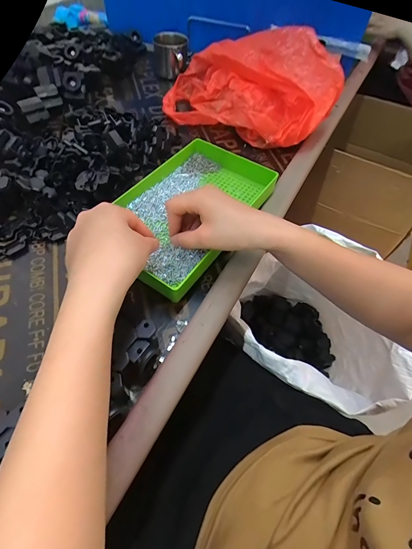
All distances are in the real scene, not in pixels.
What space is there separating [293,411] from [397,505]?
0.227 metres

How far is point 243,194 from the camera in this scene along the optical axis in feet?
1.470

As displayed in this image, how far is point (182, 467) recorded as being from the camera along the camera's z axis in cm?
40.3

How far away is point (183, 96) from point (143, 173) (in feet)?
0.743

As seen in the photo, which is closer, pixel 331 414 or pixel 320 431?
pixel 320 431

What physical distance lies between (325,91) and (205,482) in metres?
0.573

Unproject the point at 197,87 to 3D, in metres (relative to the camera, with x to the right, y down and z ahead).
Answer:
(-0.017, -0.366, 0.593)

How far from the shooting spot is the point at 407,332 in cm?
34.4

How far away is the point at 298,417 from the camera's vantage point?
1.345ft

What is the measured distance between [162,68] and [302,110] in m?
0.358

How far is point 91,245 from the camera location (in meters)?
0.243

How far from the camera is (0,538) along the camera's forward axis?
14.7 centimetres

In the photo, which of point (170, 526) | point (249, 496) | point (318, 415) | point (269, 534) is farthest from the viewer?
point (318, 415)

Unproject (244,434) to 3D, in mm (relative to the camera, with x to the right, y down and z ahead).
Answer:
(52, 218, 411)

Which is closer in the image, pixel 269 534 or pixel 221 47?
pixel 269 534

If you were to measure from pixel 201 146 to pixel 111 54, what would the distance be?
0.357 m

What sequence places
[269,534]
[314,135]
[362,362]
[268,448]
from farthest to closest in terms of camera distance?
[362,362], [314,135], [268,448], [269,534]

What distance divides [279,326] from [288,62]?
664mm

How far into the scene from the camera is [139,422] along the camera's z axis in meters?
0.268

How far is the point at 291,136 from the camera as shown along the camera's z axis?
1.599ft

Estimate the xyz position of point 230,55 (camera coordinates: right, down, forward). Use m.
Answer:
(0.042, -0.372, 0.512)

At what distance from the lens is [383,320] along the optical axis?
0.349m

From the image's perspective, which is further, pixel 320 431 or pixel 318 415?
pixel 318 415
